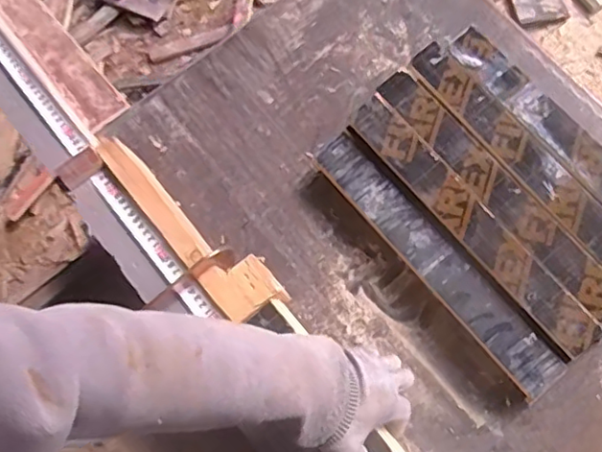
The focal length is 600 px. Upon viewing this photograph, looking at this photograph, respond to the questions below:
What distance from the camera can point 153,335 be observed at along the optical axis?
0.430 m

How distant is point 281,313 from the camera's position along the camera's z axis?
2.145 ft

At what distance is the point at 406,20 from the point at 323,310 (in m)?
0.397

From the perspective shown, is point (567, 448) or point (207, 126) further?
point (207, 126)

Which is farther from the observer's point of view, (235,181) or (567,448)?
(235,181)

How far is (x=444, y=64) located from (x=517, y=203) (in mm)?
196

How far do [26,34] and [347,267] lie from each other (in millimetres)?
569

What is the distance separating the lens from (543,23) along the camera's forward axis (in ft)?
2.738

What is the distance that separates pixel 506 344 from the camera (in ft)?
1.958

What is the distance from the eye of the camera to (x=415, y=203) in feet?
2.198

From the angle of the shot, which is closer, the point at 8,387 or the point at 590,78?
the point at 8,387

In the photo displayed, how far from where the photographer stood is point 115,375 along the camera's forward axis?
0.400m

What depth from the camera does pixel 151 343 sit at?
0.426 metres

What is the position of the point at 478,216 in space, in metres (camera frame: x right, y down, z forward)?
(0.198, -0.011, 0.639)

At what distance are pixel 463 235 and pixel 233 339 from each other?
0.968 ft

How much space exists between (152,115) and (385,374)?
18.32 inches

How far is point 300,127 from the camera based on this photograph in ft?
2.602

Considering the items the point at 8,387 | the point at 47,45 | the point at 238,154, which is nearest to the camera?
the point at 8,387

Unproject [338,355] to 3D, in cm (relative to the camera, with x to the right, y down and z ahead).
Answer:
(3.6, 11.7, 53.7)

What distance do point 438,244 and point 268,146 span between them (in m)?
0.263

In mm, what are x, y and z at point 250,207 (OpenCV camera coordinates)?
(-55, -21, 766)

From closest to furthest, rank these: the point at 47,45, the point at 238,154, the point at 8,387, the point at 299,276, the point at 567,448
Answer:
1. the point at 8,387
2. the point at 567,448
3. the point at 299,276
4. the point at 238,154
5. the point at 47,45

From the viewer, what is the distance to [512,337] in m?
0.597
